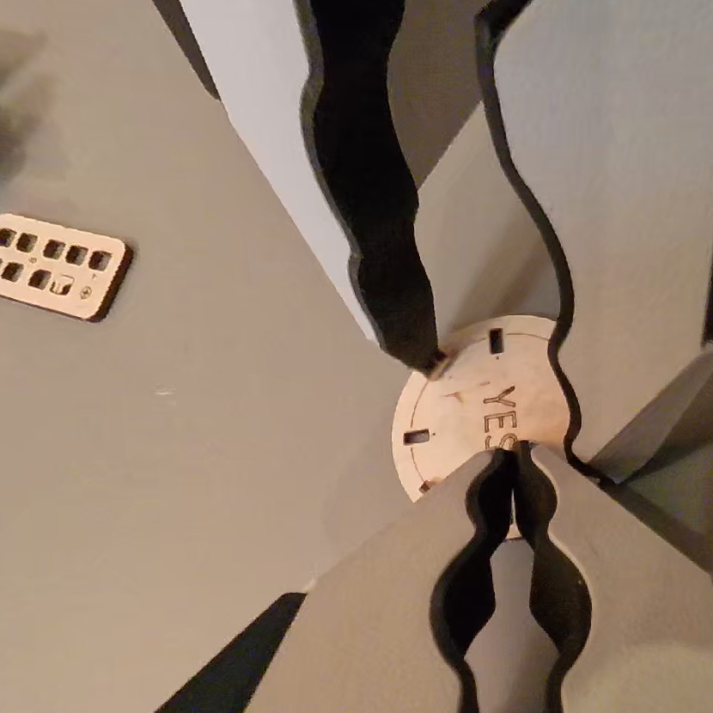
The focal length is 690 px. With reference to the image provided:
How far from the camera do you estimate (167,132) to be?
24.8 centimetres

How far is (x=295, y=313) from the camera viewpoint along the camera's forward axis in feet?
0.65

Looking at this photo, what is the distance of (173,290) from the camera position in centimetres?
22.0

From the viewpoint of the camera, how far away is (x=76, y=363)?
22.5 cm

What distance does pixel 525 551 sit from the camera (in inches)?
5.53

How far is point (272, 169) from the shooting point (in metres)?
0.13

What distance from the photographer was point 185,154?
9.49 inches
